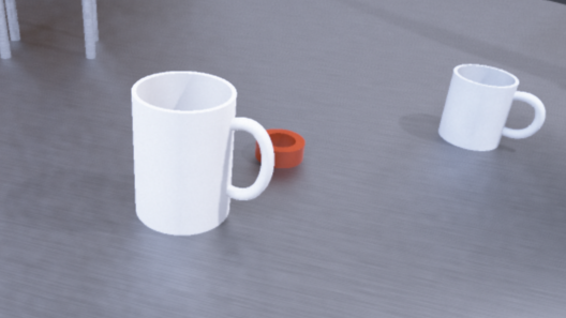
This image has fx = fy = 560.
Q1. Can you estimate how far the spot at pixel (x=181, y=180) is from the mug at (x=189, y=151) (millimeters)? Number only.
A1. 26

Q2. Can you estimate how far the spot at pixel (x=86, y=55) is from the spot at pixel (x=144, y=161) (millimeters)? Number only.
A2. 414

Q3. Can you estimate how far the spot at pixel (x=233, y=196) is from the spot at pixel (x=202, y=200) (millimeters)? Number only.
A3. 32

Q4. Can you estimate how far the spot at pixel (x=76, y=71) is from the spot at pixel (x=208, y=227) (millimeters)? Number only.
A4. 388

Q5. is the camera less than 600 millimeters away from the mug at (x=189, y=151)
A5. Yes

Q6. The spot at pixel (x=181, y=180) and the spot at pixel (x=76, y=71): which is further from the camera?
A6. spot at pixel (x=76, y=71)

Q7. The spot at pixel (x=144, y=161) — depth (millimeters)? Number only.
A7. 434

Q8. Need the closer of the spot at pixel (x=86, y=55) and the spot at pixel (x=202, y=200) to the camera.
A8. spot at pixel (x=202, y=200)

